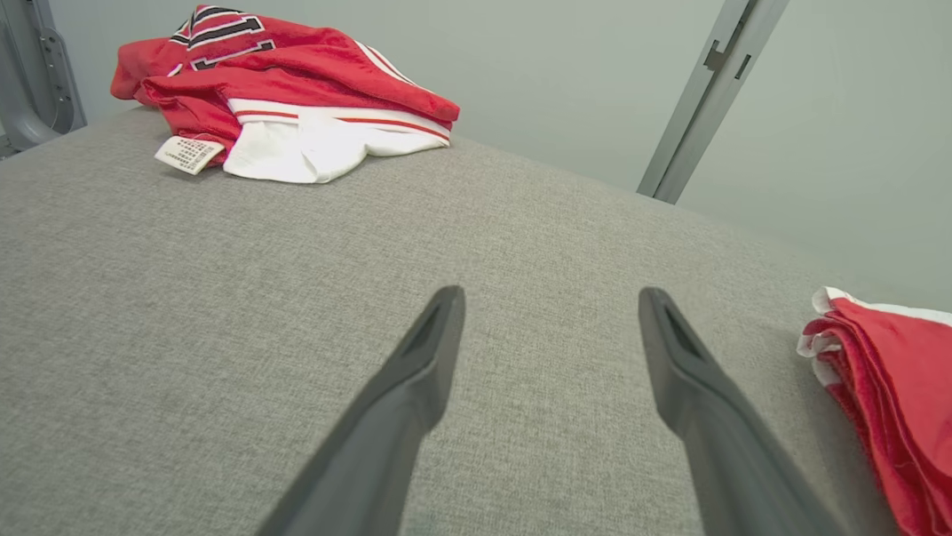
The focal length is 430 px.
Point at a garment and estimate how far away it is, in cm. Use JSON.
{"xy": [267, 85], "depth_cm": 30.1}
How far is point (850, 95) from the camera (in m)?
0.638
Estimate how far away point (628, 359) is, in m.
0.236
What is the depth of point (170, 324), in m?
0.180
